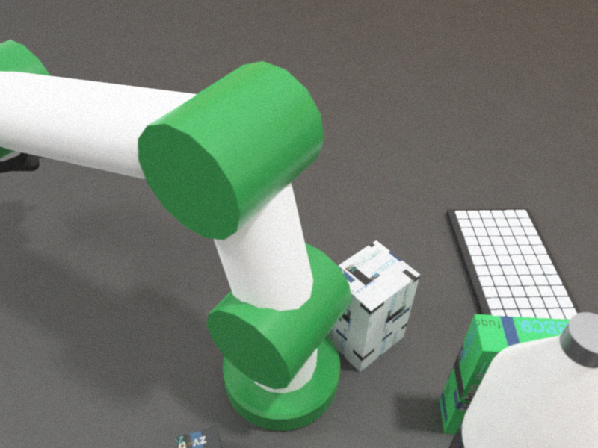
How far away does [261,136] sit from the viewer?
39.3cm

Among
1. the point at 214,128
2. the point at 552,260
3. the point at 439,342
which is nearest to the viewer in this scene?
the point at 214,128

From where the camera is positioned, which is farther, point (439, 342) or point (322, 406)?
point (439, 342)

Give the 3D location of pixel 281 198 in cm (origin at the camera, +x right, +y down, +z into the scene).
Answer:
(-1.4, -2.1, 44.0)

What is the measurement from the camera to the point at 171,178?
0.412 meters

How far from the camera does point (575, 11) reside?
1428 mm

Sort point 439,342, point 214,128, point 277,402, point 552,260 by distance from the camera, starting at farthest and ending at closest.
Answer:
point 552,260, point 439,342, point 277,402, point 214,128

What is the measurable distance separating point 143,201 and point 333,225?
0.309 metres

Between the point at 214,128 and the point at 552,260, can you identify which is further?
the point at 552,260

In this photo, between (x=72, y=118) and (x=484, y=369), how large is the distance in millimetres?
437

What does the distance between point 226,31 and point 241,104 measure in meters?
1.002

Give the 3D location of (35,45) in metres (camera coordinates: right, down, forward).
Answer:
(-0.613, -0.415, 1.242)

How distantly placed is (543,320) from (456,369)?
0.107m

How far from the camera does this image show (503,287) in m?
0.724

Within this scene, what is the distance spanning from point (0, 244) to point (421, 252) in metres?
0.624

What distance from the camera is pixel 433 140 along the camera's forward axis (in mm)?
997

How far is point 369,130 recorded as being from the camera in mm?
1017

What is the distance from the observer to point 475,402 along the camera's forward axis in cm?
40.7

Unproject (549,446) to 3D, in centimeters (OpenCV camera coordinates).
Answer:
(16.3, 14.5, 34.7)

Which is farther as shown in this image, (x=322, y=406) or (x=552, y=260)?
(x=552, y=260)

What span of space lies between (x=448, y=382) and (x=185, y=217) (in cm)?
35.0

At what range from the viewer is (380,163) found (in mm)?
944

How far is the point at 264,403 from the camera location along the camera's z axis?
0.581 m
